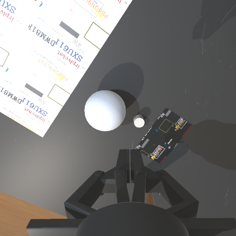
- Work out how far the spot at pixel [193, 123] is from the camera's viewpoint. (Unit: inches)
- 11.2 in
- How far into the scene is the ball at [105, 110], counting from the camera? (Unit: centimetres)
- 22.4 cm
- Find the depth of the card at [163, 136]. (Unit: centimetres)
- 29.3 cm
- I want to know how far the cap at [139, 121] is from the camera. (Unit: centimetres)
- 27.0 cm
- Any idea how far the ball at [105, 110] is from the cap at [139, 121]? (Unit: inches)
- 2.7 in
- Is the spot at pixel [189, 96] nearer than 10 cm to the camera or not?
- no
